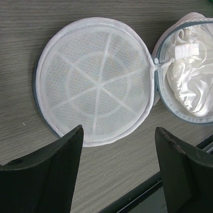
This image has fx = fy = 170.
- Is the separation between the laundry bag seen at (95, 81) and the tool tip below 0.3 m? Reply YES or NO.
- YES.
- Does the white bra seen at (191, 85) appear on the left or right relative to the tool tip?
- Right.
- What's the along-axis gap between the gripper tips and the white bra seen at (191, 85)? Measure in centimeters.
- 14.1 cm.
